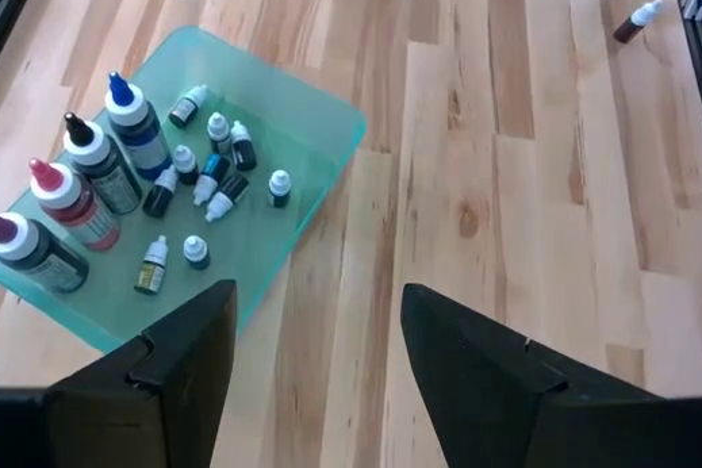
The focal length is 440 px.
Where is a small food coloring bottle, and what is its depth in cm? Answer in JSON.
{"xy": [152, 273], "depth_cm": 34.7}
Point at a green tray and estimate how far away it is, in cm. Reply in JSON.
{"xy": [305, 125], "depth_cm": 41.2}
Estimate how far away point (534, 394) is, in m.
0.061
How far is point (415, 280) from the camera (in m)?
0.374
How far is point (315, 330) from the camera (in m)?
0.353
